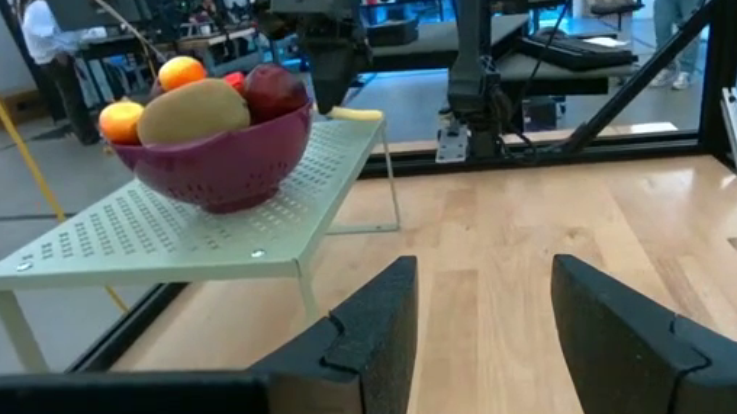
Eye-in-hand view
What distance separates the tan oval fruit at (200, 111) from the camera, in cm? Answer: 30.4 centimetres
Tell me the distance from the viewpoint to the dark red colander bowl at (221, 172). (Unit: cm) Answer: 31.7 centimetres
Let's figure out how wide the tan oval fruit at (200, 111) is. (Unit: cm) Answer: 3.7 centimetres
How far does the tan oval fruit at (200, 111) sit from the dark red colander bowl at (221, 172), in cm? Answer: 4.2 centimetres
